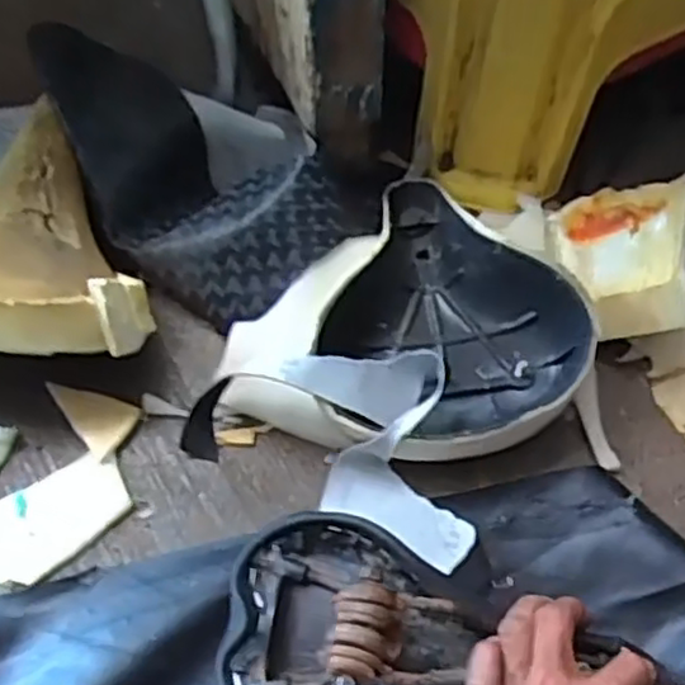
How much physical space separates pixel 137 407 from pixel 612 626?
1.121ft

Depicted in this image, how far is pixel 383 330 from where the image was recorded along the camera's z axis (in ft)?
1.883

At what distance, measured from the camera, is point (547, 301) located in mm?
559

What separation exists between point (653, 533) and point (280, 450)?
250 mm

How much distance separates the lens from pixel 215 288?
1.907ft

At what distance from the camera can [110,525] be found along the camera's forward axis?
0.520 meters

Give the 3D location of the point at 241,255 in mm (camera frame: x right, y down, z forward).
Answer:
(-68, -55, 581)

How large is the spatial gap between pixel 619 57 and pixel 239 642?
0.446m

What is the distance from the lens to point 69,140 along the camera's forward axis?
602mm

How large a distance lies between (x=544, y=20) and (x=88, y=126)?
306 millimetres

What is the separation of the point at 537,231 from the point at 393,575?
27.0cm

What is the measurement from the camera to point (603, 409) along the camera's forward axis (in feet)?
1.913

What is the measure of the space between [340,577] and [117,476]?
0.165m

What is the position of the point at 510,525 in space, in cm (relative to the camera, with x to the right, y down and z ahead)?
(11.1, 12.2, 53.4)

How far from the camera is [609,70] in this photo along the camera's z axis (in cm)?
58.8

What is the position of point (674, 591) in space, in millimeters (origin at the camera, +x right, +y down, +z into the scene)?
(207, 156, 496)

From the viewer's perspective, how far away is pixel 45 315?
1.636 ft

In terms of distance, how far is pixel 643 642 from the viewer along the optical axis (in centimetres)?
48.7
